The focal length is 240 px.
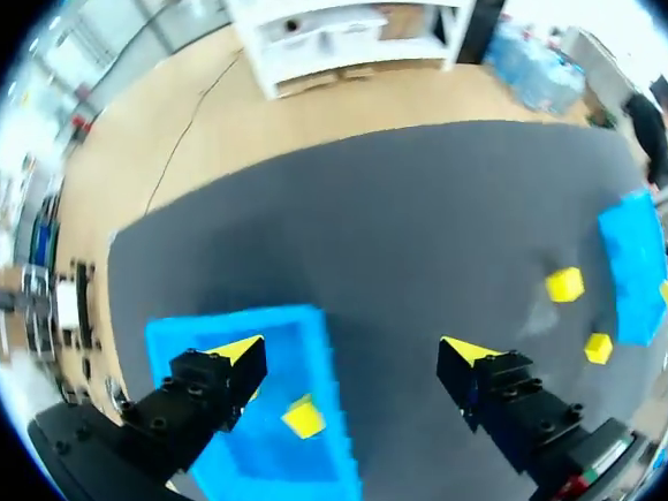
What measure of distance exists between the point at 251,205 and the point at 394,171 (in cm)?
15.7

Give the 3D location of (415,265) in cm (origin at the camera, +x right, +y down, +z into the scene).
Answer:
(7.7, 1.4, 22.2)

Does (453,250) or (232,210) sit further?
(232,210)

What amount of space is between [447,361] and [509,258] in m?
0.193

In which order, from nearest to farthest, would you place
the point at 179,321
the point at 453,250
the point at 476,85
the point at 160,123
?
the point at 179,321 < the point at 453,250 < the point at 476,85 < the point at 160,123

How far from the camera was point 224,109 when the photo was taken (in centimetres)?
121.4

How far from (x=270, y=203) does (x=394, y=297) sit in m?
0.159

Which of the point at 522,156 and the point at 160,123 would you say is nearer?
the point at 522,156

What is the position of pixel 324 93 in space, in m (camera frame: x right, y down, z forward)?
(-0.070, -0.884, 1.166)

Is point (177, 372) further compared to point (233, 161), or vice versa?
point (233, 161)

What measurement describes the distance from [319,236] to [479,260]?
165 mm

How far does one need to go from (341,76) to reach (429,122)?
595mm

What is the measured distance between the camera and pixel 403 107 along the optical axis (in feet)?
3.618

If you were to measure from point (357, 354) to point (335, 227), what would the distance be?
123 mm

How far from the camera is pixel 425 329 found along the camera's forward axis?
0.209 metres

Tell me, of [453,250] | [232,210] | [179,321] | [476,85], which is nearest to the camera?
[179,321]

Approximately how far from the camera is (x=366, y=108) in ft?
3.672

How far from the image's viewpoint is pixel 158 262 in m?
0.254

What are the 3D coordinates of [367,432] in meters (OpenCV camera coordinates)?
(0.031, 0.185, 0.194)

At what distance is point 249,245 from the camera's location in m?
0.242

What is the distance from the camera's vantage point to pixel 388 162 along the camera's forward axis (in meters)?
0.244

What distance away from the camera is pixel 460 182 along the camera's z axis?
23.3cm

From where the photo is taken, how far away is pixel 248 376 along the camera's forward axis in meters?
0.088
